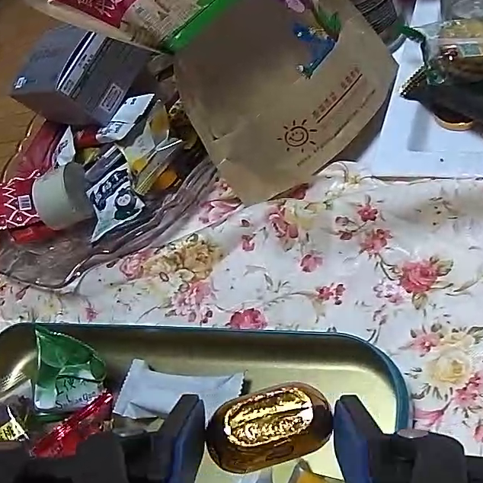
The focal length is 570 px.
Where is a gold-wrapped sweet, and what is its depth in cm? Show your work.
Position in the image: (268, 430)
Edge pixels: (257, 392), (280, 465)
Apparent span = √((280 − 257)² + (465 − 392)²) = 77 px
Physical span ≈ 1.9 cm
Distance = focal length × physical span / apparent span = 570 × 1.9 / 77 = 14.1 cm
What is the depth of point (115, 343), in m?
0.363
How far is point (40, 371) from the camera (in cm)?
35.2
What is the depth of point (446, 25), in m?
0.343
